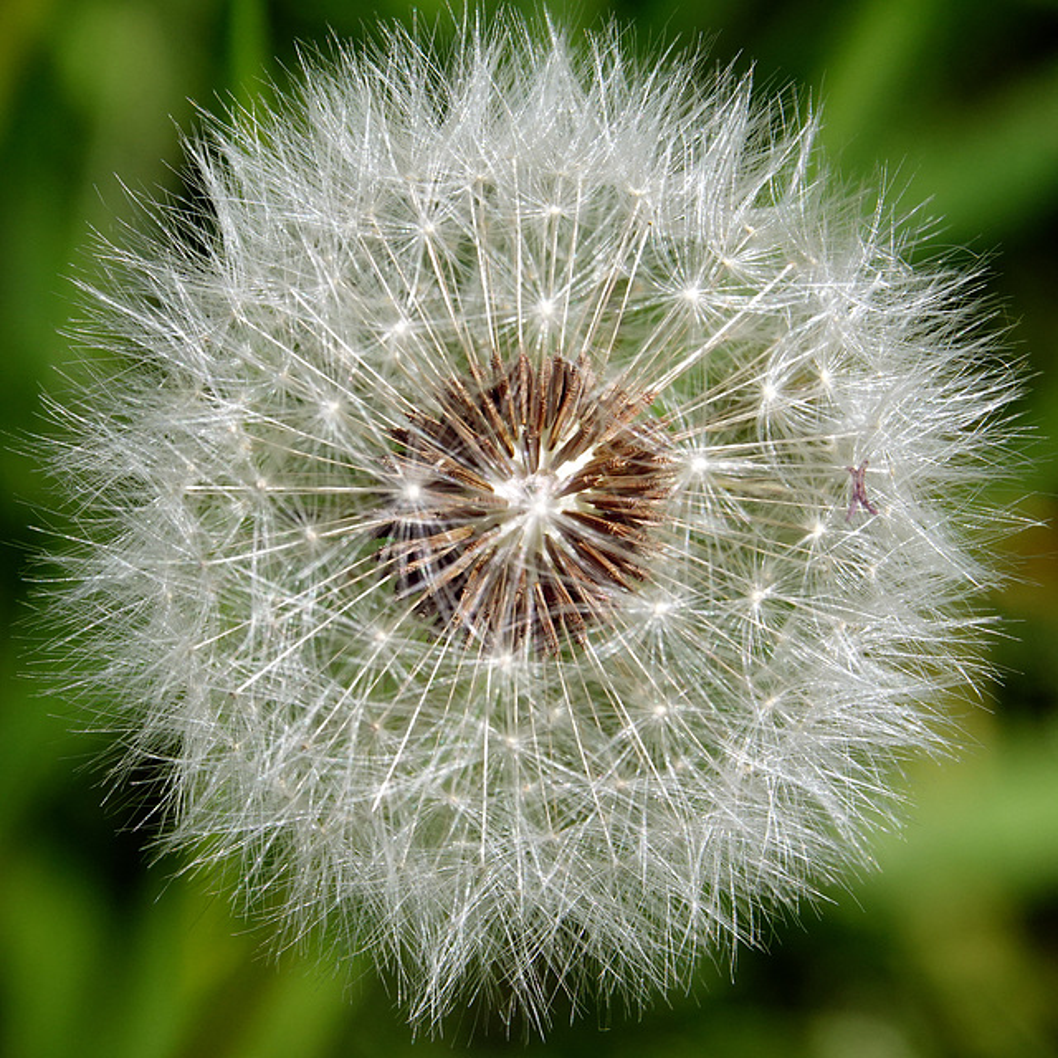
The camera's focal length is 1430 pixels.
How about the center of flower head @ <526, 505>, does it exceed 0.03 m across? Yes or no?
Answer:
No
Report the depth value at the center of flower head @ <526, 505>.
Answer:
6.1 cm
